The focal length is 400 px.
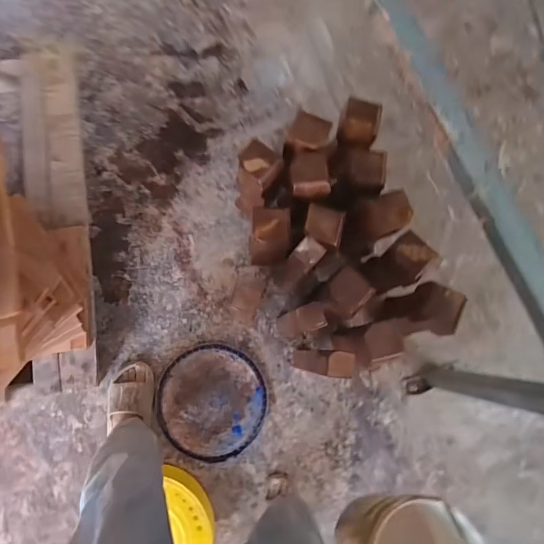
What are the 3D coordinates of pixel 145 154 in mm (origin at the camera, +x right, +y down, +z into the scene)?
(-393, -365, 1211)

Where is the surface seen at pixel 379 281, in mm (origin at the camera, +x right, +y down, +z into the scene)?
(253, 20, 978)

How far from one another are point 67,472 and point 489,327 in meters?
1.259

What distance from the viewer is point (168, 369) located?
111.2 centimetres

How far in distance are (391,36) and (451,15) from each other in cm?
90.6

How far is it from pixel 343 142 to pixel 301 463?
843 millimetres

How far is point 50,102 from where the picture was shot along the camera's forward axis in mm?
1090

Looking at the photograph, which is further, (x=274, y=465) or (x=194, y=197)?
(x=194, y=197)

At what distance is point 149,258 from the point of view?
45.68 inches

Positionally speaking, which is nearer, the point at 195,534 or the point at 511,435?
the point at 195,534

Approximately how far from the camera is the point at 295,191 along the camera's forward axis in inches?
35.97

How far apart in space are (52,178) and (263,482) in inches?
39.11

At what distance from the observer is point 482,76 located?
137.4cm

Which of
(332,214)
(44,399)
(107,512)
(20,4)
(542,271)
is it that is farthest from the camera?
(20,4)

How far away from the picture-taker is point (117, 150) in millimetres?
1205

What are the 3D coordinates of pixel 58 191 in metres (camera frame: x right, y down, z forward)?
(-0.590, -0.222, 1.069)

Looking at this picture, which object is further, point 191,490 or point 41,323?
point 191,490

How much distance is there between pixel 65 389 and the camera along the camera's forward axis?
0.984 metres

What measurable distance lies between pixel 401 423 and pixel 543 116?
43.37 inches

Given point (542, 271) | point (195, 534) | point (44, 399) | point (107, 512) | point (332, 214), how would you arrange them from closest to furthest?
point (107, 512) → point (542, 271) → point (332, 214) → point (195, 534) → point (44, 399)

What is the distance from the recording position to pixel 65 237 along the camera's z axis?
40.02 inches

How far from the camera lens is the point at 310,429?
1.130m

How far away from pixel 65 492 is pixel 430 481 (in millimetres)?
957
